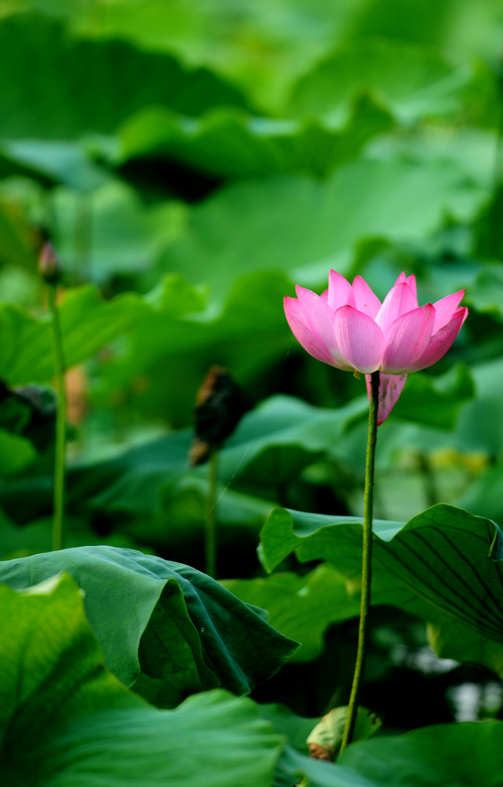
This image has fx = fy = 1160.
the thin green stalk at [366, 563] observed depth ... 898 millimetres
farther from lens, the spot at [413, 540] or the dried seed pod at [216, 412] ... the dried seed pod at [216, 412]
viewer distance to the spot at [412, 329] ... 853 millimetres
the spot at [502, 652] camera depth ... 1064 millimetres
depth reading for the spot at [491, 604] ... 995 millimetres
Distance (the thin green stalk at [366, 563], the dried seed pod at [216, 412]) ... 380 millimetres
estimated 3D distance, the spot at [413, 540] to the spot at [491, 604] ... 87 millimetres
